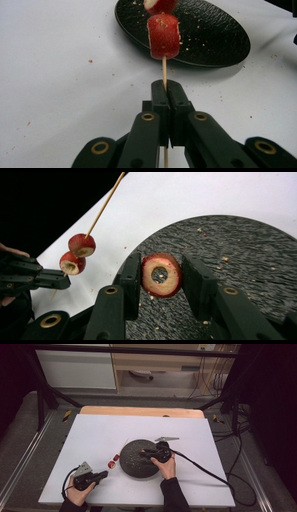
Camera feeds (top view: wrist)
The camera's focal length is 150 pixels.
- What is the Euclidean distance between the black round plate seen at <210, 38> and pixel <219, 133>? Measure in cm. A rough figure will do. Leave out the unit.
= 21
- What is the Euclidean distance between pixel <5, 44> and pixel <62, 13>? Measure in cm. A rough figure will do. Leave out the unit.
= 9
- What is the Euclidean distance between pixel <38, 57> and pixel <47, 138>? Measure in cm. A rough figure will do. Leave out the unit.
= 9
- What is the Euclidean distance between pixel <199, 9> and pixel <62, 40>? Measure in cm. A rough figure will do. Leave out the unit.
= 24
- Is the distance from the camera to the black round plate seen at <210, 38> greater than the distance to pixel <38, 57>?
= Yes.
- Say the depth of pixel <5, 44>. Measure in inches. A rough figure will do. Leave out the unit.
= 7
